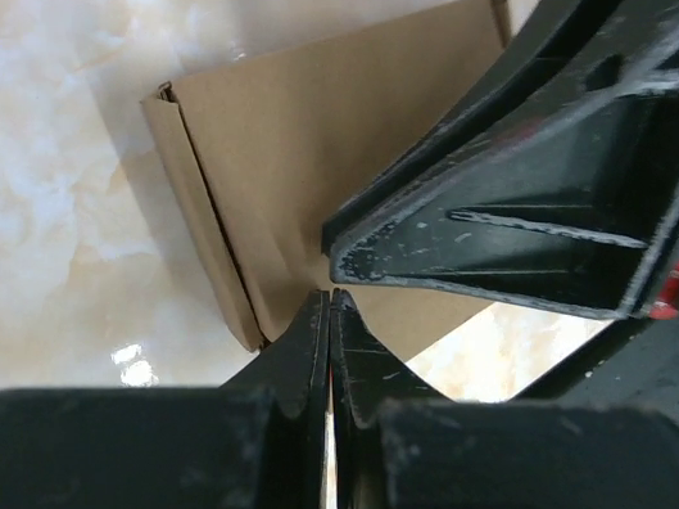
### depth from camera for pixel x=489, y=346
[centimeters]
25.8 centimeters.

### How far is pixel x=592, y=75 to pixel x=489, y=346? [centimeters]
17.4 centimeters.

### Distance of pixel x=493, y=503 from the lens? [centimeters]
3.0 centimeters.

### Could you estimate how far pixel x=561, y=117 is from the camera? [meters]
0.110 meters.

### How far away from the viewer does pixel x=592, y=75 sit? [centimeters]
10.9 centimeters.

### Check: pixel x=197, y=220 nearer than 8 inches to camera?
Yep.

